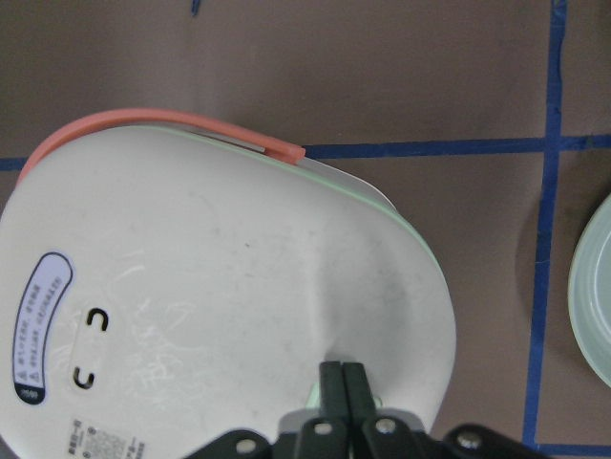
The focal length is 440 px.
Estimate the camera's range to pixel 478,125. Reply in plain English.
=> Pixel 478,125 sits 31.0 centimetres from the camera.
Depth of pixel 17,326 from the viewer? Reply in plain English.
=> Pixel 17,326 sits 16.8 centimetres from the camera.
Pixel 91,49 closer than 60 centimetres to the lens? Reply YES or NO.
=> YES
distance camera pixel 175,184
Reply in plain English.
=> Pixel 175,184 sits 15.7 centimetres from the camera.
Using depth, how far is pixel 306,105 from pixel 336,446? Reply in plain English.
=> distance from pixel 306,105 to pixel 336,446 is roughly 25.6 centimetres
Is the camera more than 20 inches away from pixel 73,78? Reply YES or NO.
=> NO
